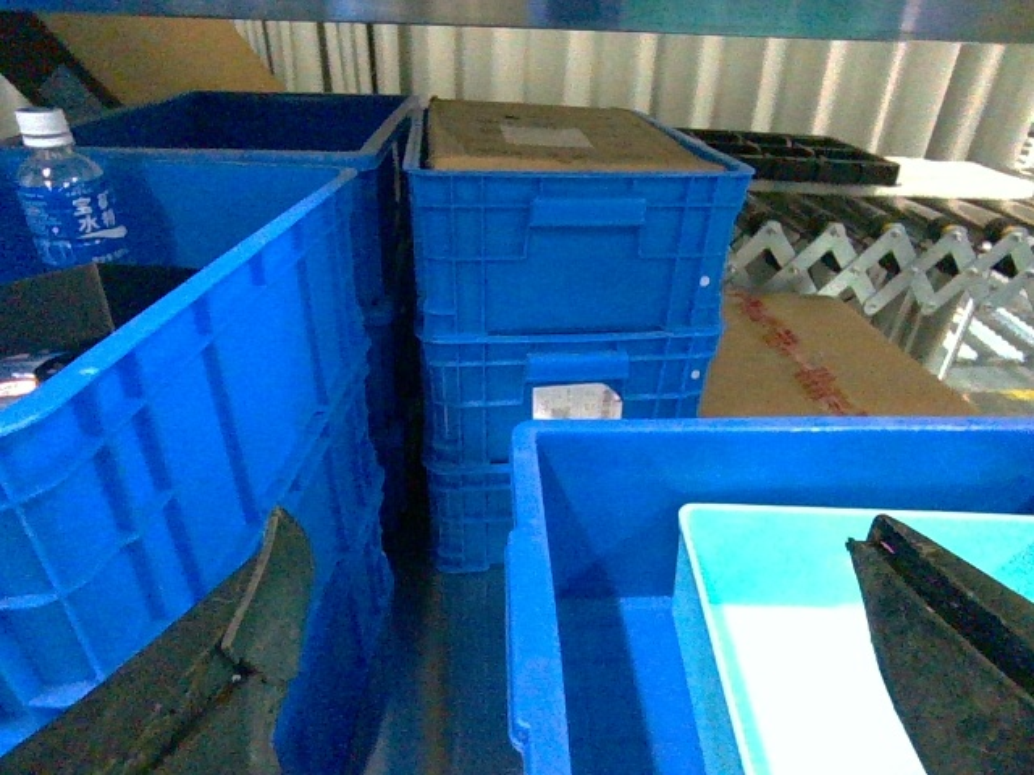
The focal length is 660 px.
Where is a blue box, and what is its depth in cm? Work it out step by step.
Location: (522, 251)
Opposite edges: (413, 227), (730, 229)
Apparent size = √((730 − 413)² + (229 − 227)²) = 317 px
Actual size ≈ 29.6 cm
Distance = focal length × actual size / apparent size = 660 × 29.6 / 317 = 61.6 cm
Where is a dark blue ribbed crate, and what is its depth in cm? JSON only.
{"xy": [482, 380], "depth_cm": 65.8}
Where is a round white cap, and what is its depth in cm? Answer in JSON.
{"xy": [44, 125], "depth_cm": 50.4}
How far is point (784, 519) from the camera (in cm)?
48.9
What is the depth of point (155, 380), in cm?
28.2
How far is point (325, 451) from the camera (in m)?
0.52
